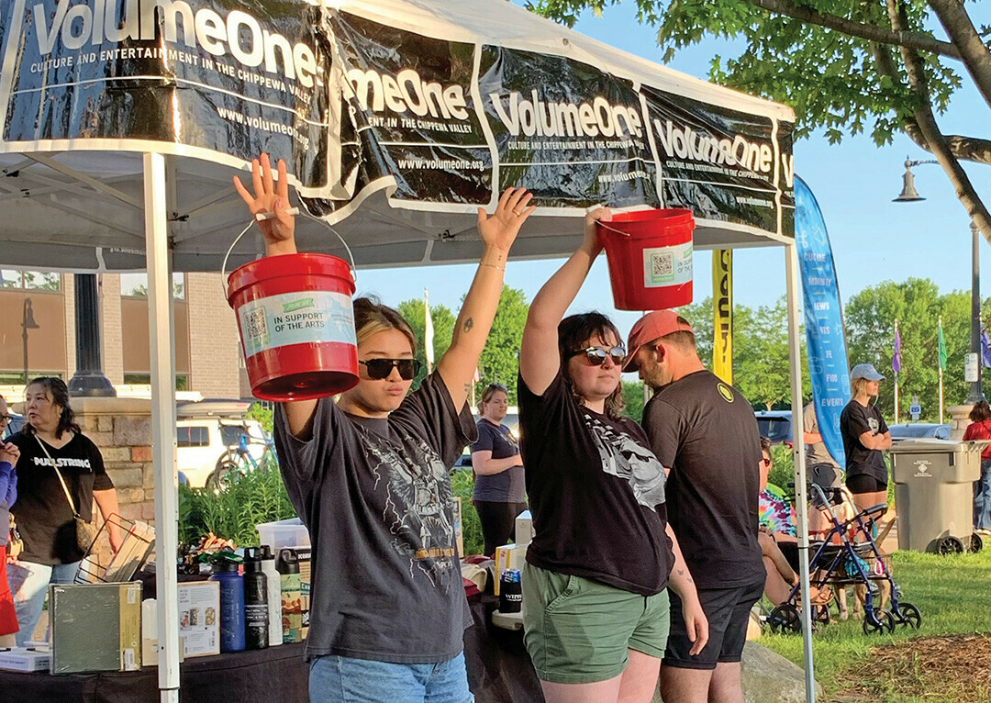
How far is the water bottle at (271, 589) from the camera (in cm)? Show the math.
Opposite edges: (268, 545), (277, 645)
Actual span ≈ 33.4 cm
Span in pixels = √((277 - 268)² + (645 - 545)²) = 100 px
Focal length ≈ 1080 px
Depth = focal length × actual span / span in pixels = 1080 × 33.4 / 100 = 360.7 cm
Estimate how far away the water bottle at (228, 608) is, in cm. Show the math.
Opposite edges: (224, 552), (233, 652)
Actual span ≈ 32.8 cm
Span in pixels = √((233 - 224)² + (652 - 552)²) = 100 px
Depth = focal length × actual span / span in pixels = 1080 × 32.8 / 100 = 354.2 cm
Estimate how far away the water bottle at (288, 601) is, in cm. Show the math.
Opposite edges: (286, 548), (295, 642)
Actual span ≈ 32.5 cm
Span in pixels = √((295 - 286)² + (642 - 548)²) = 94 px
Depth = focal length × actual span / span in pixels = 1080 × 32.5 / 94 = 373.4 cm
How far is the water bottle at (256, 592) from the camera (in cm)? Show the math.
Opposite edges: (254, 547), (257, 649)
Actual span ≈ 33.9 cm
Span in pixels = √((257 - 254)² + (649 - 547)²) = 102 px
Depth = focal length × actual span / span in pixels = 1080 × 33.9 / 102 = 358.9 cm
